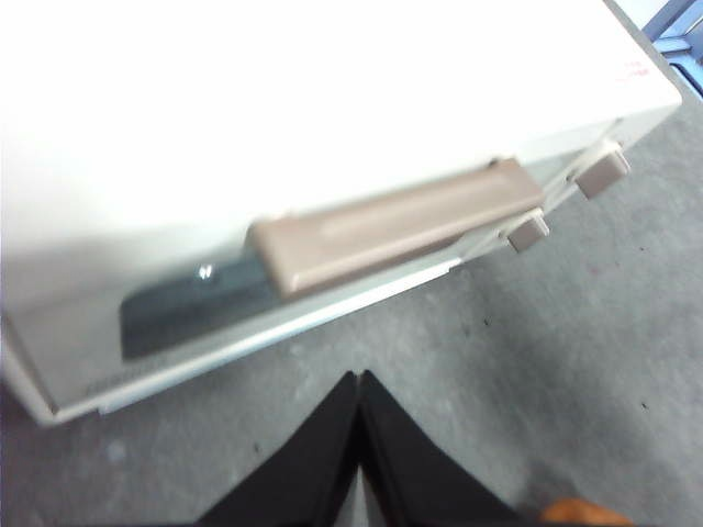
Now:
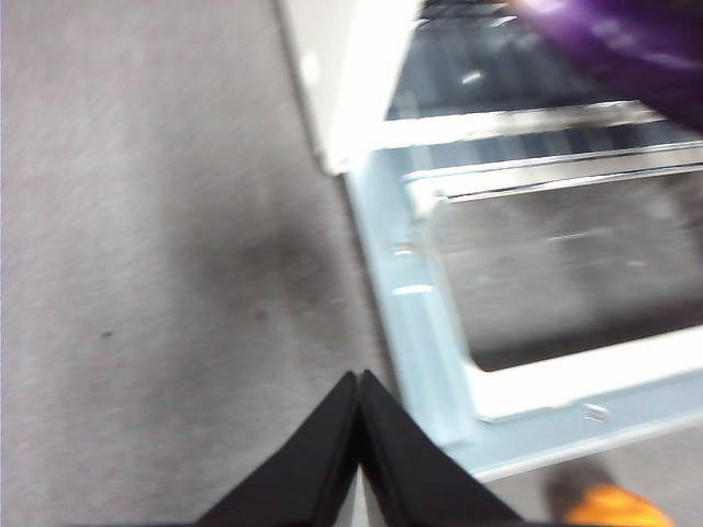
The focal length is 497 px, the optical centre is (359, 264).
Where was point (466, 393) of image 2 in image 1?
out of view
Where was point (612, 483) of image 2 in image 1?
out of view
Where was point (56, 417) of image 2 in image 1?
out of view
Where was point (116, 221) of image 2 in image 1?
out of view
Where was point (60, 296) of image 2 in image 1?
out of view
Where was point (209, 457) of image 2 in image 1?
out of view
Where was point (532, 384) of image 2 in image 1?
out of view
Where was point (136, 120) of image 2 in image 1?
out of view
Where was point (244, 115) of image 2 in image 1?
out of view
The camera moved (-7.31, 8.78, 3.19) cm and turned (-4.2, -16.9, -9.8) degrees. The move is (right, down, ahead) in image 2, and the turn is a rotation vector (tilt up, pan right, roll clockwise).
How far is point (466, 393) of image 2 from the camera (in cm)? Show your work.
In image 1: out of view, so can't triangulate
Estimated depth ≈ 22.6 cm
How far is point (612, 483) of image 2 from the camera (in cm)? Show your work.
In image 1: out of view, so can't triangulate
Estimated depth ≈ 26.5 cm
